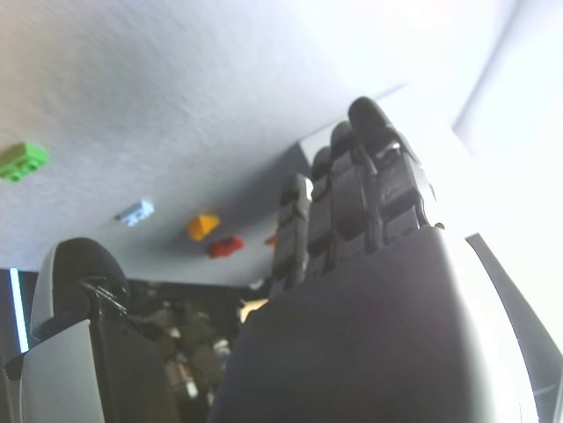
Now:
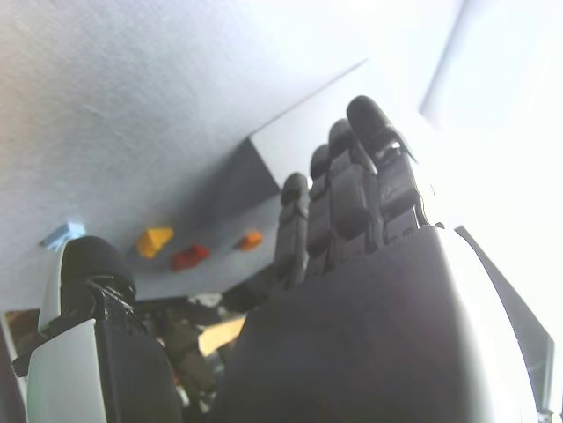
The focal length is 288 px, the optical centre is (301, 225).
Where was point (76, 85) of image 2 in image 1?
[178, 89]
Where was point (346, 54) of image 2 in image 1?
[391, 75]
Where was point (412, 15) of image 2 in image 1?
[454, 44]
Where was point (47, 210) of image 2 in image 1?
[130, 188]
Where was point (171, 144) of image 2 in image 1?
[235, 143]
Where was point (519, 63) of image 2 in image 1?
[553, 92]
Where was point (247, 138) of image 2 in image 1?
[297, 143]
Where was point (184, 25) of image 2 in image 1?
[266, 48]
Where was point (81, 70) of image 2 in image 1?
[184, 78]
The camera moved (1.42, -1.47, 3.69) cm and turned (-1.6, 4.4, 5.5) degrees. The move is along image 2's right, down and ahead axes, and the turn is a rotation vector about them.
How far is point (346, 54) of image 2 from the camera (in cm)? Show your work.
Match in image 1: (391, 75)
Lens distortion: small
Corrected for the turn = (391, 75) rotated by (1.6, -4.4, -5.5) degrees = (353, 61)
Parallax in x = 353 − 346 = 7 px, too small to triangulate
Depth ≈ 26.2 cm
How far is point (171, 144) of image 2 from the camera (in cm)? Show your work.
Match in image 1: (235, 143)
Lens distortion: small
Corrected for the turn = (235, 143) rotated by (1.6, -4.4, -5.5) degrees = (202, 140)
Parallax in x = 202 − 171 = 31 px
Pixels from centre = 202 − 301 = -99 px
Depth = (focal length × move right − pixels from centre × move ahead) ÷ parallax = (288 × 1.42 − (-99) × 3.69) ÷ 31 = (408.96 − (-365.31)) ÷ 31 = 774.27 ÷ 31 = 25.0 cm
